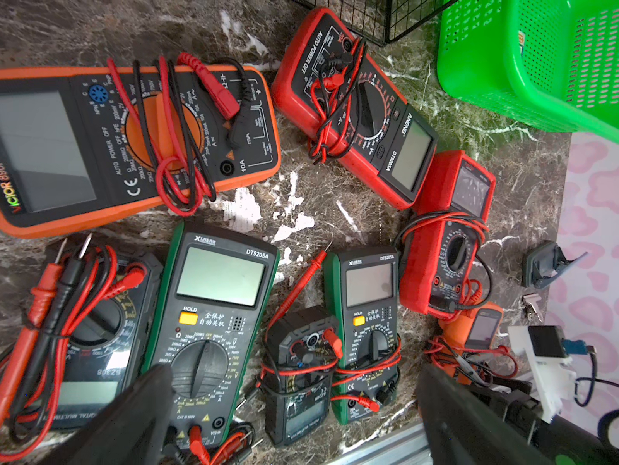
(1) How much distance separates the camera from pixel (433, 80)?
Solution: 0.328 m, roughly.
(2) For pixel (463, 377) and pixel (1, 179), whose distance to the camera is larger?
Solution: Pixel (463, 377) is the farther one.
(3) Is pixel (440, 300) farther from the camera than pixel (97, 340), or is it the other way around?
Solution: I'd go with pixel (440, 300).
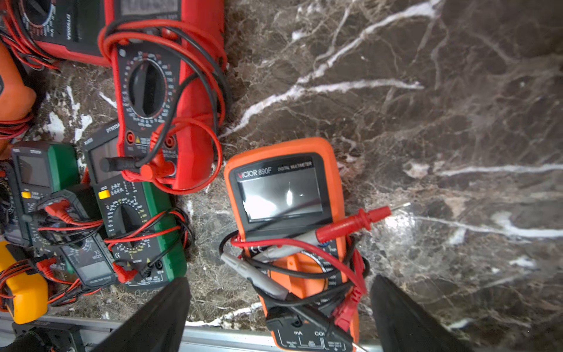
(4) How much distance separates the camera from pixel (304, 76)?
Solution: 0.164 m, roughly.
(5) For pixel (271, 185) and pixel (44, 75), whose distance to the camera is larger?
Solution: Pixel (44, 75) is the farther one.
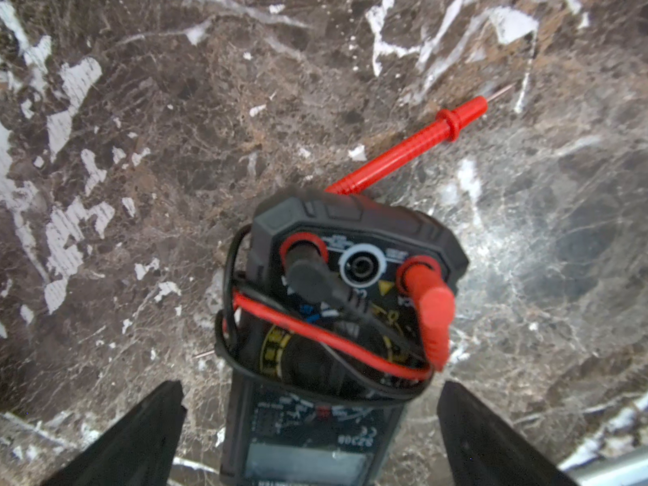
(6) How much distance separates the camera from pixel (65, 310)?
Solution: 0.136 m, roughly.
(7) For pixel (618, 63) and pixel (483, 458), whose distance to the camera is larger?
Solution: Pixel (618, 63) is the farther one.
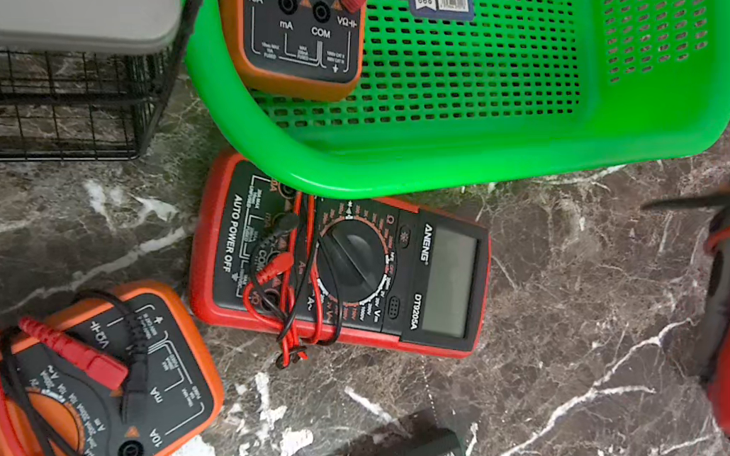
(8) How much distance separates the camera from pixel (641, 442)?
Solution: 0.431 m, roughly.
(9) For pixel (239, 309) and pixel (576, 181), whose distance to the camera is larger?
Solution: Pixel (576, 181) is the farther one.
